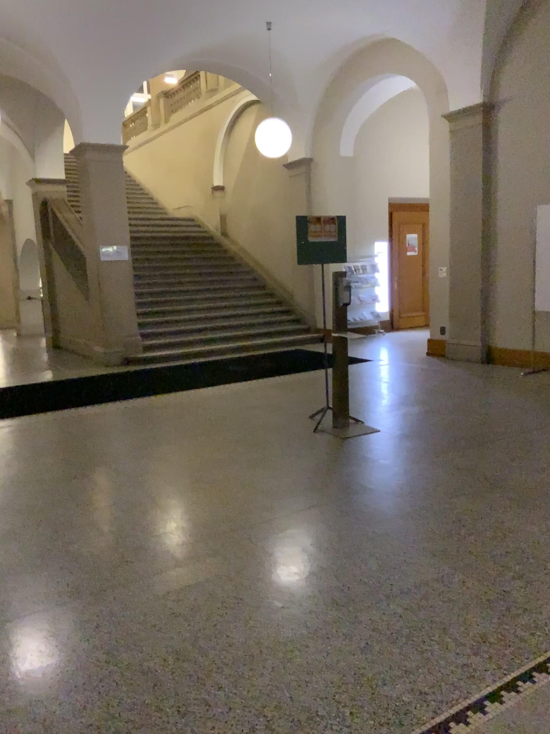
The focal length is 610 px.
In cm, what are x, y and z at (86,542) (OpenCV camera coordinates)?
(-99, 96, 322)

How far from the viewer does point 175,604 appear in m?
2.56

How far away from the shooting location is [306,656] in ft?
7.18

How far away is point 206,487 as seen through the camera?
13.0ft

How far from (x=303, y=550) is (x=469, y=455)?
5.97 ft

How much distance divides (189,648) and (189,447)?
2.66m

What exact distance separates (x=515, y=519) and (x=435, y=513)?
41 cm

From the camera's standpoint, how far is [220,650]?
2240 mm

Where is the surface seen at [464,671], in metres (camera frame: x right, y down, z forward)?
(0.64, 1.05, 2.08)

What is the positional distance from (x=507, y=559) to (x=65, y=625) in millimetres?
1949

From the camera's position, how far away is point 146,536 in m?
3.26

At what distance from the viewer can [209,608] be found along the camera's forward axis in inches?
99.5

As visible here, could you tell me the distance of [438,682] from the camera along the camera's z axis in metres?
2.03

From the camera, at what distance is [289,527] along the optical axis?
3293 mm

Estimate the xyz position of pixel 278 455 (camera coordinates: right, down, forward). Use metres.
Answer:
(0.03, 0.72, 4.55)

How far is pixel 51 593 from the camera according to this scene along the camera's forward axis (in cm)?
271
